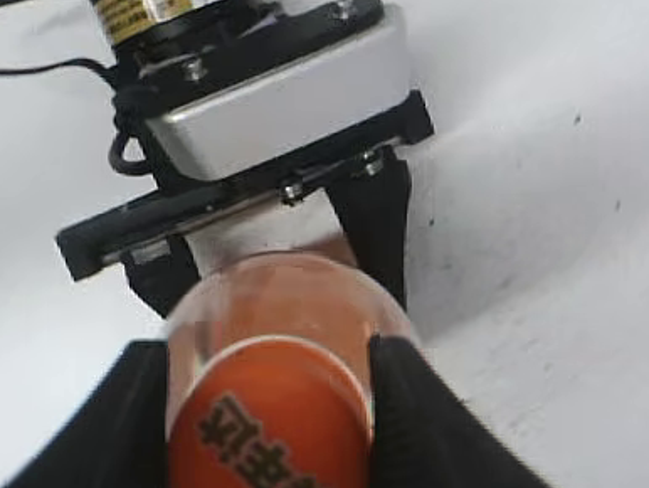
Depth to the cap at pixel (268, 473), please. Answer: 107mm
